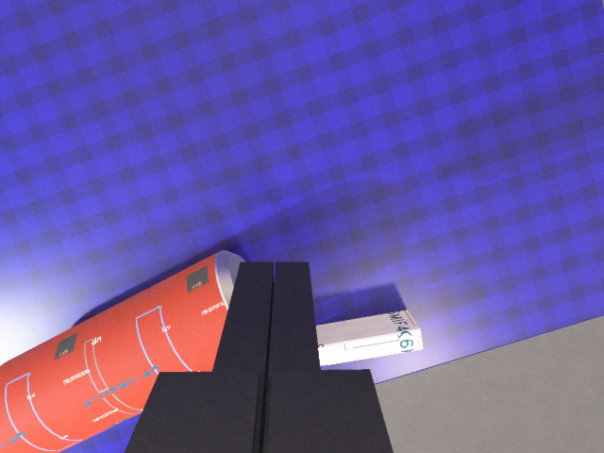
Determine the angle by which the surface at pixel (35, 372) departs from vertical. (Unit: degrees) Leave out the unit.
46
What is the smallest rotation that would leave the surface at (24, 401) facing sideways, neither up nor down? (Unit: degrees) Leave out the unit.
68
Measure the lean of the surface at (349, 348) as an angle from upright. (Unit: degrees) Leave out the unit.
90
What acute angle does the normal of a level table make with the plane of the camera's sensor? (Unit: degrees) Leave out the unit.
80
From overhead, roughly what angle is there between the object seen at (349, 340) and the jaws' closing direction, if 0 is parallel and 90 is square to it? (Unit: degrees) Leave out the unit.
11
